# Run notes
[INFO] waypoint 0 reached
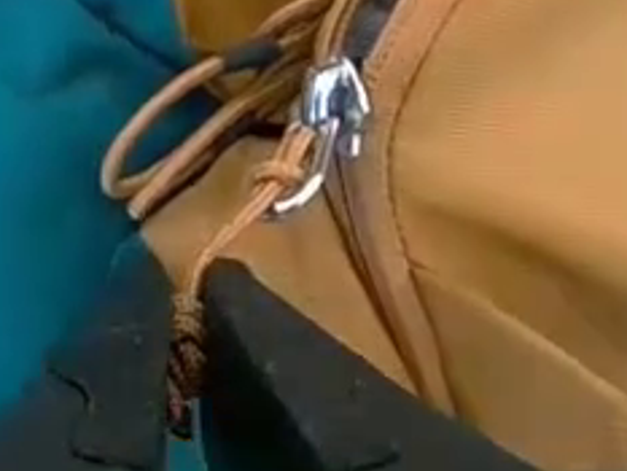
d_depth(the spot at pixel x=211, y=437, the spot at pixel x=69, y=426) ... 0.030 meters
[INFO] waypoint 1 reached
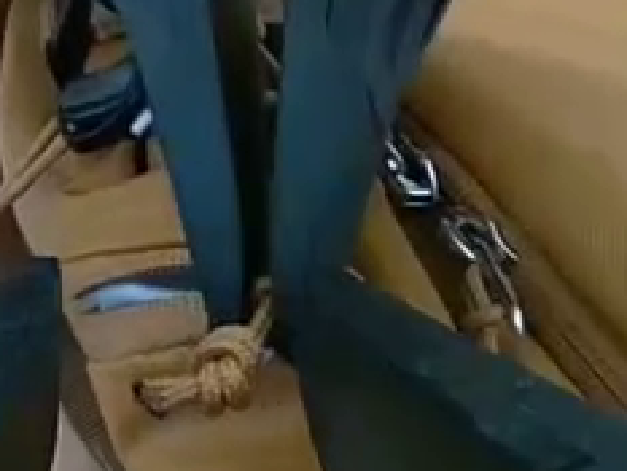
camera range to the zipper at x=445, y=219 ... 0.171 meters
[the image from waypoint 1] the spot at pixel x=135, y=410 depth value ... 0.123 meters
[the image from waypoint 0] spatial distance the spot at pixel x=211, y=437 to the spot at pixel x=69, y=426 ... 0.032 meters
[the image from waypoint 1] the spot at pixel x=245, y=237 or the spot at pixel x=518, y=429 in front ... The spot at pixel x=518, y=429
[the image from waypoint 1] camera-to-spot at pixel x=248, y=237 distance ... 0.120 meters
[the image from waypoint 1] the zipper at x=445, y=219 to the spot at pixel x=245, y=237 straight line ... 0.062 meters
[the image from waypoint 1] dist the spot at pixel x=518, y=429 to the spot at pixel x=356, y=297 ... 0.028 meters
